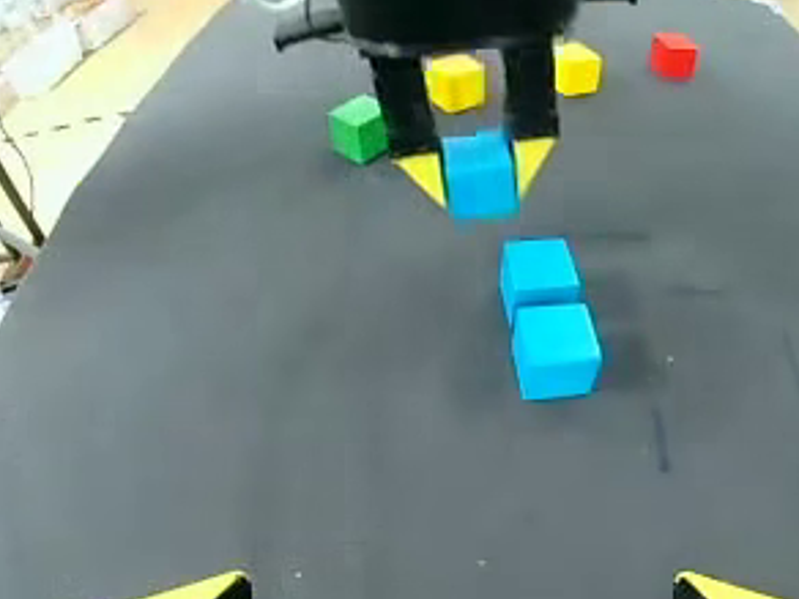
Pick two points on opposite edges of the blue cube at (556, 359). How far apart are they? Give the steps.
Physical size ~ 3.8 cm
Opposite edges: (552, 307), (560, 397)
Size in the image = sqrt((560 - 552)**2 + (397 - 307)**2) = 90 px
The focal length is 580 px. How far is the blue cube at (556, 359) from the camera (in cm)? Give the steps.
Depth = focal length * physical size / size in the image = 580 * 3.8 / 90 = 24.5 cm
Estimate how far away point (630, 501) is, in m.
0.228
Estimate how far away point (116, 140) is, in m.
0.372
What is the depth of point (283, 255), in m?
0.298
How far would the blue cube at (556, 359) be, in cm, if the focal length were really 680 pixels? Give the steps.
Depth = focal length * physical size / size in the image = 680 * 3.8 / 90 = 28.7 cm
